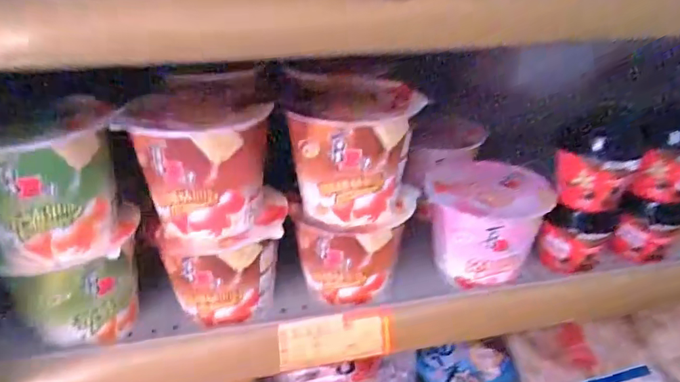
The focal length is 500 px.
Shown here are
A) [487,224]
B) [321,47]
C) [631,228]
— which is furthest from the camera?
[321,47]

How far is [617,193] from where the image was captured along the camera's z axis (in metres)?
0.417

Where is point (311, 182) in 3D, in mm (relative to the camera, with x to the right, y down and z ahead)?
(-21, -6, 363)

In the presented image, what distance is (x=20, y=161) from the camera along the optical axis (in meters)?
0.287

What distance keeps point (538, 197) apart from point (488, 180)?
0.163ft

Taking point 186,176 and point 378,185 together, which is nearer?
point 186,176

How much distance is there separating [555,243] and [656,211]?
0.311 feet

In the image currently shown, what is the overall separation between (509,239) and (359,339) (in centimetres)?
14.1

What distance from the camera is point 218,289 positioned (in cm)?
36.6

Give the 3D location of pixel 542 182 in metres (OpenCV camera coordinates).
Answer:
(0.169, -0.007, 0.419)

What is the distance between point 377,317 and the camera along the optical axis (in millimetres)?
400

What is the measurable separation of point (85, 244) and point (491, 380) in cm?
48.7

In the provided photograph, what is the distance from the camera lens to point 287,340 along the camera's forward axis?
385mm

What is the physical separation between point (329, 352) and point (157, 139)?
0.675ft

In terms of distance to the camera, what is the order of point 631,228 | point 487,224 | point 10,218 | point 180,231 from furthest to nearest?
point 631,228 → point 487,224 → point 180,231 → point 10,218

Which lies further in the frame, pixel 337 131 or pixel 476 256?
pixel 476 256

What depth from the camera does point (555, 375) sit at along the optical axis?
0.637 m

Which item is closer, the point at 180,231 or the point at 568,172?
the point at 180,231

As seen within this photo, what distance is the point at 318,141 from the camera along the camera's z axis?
1.119 feet

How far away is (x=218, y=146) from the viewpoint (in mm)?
321

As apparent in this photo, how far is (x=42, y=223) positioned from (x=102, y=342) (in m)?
0.109

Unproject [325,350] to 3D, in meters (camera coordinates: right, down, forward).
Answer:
(-0.011, 0.125, 0.393)

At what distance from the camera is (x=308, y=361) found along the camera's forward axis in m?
0.388
